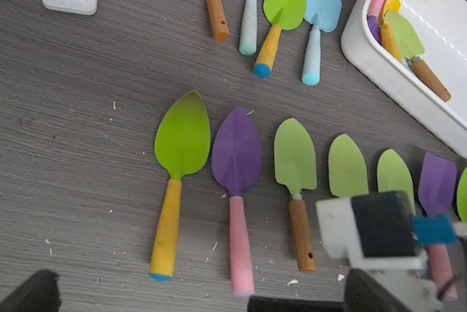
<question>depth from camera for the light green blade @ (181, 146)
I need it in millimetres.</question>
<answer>The light green blade @ (181, 146) sits about 377 millimetres away.</answer>
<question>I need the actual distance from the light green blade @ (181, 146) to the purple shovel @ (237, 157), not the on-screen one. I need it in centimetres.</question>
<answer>My estimate is 7.6 centimetres.</answer>
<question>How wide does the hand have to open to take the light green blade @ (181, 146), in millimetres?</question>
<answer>Probably around 70 millimetres.</answer>
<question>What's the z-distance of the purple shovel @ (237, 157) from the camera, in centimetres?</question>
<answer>Close to 39.4 centimetres.</answer>
